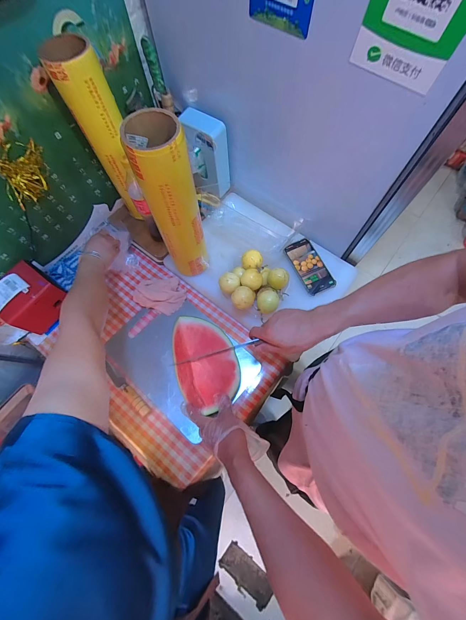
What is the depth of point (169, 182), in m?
0.475
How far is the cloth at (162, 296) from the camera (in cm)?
67.9
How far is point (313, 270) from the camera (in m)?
0.669
